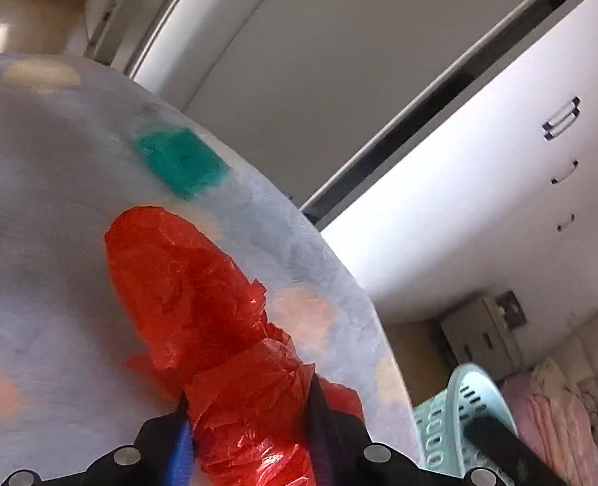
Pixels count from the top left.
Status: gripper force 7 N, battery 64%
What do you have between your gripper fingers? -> A crumpled red plastic bag is between my gripper fingers.
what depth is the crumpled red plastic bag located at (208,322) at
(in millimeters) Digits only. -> 103
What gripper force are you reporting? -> 7 N
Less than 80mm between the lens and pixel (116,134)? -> no
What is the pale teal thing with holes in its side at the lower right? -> A plastic basket
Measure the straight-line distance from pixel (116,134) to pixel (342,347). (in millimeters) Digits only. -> 192
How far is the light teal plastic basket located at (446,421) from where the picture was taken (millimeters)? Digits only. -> 313
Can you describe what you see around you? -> I see a crumpled red plastic bag between my gripper fingers, over a grey surface with coloured patches. Behind it are white cabinets with handles, and at the lower right there is a pale teal basket near some pink fabric. The view is tilted.
